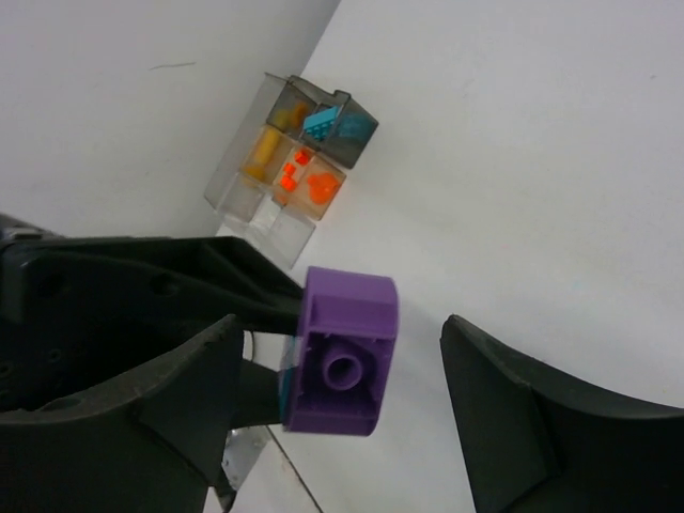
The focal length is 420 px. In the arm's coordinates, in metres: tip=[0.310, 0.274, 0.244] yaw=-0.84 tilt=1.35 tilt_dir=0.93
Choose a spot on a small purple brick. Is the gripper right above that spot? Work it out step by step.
Small purple brick: at (338, 358)
Where the gripper would land: (341, 325)
Gap right in the picture ≈ -0.007 m
Gap up in the picture ≈ -0.010 m
Picture right, in the arm's axes = (cos(yaw), sin(yaw)) = (cos(-0.84), sin(-0.84)) = (0.667, -0.745)
Picture up, in the arm's axes = (-sin(yaw), cos(yaw)) = (0.745, 0.667)
Move = gap right * picture right + gap up * picture up = -0.007 * (0.667, -0.745) + (-0.010) * (0.745, 0.667) = (-0.012, -0.001) m
Goal = tip + move = (0.310, 0.274) + (-0.012, -0.001) = (0.298, 0.273) m
Distance to move = sqrt((-0.012)^2 + (-0.001)^2) = 0.012 m
Lined up (within 0.02 m)? 0.012 < 0.02, so yes
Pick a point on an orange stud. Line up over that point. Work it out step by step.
Orange stud: at (324, 184)
Where the gripper would land: (341, 325)
Gap right in the picture ≈ -0.225 m
Gap up in the picture ≈ 0.281 m
Picture right, in the arm's axes = (cos(yaw), sin(yaw)) = (cos(-0.84), sin(-0.84)) = (0.667, -0.745)
Picture up, in the arm's axes = (-sin(yaw), cos(yaw)) = (0.745, 0.667)
Move = gap right * picture right + gap up * picture up = -0.225 * (0.667, -0.745) + 0.281 * (0.745, 0.667) = (0.059, 0.355) m
Goal = tip + move = (0.310, 0.274) + (0.059, 0.355) = (0.369, 0.629) m
Distance to move = sqrt(0.059^2 + 0.355^2) = 0.360 m
Lined up already (within 0.02 m)? 0.360 >= 0.02, so no
